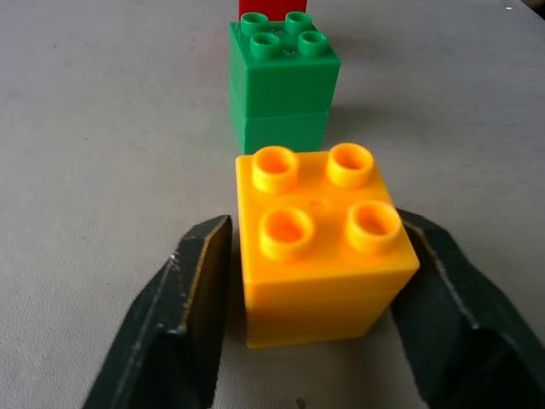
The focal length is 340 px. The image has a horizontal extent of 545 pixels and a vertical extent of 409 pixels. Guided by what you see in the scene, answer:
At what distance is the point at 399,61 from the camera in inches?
7.41

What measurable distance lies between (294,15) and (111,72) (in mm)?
99

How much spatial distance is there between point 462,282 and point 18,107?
0.18 m

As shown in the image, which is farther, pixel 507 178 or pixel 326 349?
pixel 507 178

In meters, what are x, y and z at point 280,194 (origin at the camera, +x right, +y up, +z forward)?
(0.002, 0.003, 0.077)

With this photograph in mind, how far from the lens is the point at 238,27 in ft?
0.39

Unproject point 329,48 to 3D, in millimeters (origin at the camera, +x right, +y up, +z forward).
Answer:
(19, 53, 112)

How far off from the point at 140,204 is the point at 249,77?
0.182 feet

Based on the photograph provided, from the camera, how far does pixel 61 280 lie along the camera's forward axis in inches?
3.73

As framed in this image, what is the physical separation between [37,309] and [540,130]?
0.21 meters

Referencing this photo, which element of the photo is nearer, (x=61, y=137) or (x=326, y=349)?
(x=326, y=349)

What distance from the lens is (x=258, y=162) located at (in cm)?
7.7

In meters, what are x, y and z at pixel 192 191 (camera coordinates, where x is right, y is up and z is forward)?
(-0.028, 0.005, 0.119)

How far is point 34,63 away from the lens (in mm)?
167

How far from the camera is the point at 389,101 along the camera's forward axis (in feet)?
0.53

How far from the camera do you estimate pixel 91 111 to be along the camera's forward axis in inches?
5.71

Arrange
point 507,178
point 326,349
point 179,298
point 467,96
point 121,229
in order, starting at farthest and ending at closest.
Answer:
point 467,96 > point 507,178 > point 121,229 > point 326,349 > point 179,298

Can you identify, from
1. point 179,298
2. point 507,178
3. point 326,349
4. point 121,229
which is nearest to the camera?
point 179,298

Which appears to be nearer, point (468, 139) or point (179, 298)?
point (179, 298)

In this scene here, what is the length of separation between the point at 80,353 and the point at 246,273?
0.172 ft

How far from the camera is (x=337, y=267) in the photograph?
65 mm

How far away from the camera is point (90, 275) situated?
9.6 cm

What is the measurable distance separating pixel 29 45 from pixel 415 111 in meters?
0.20
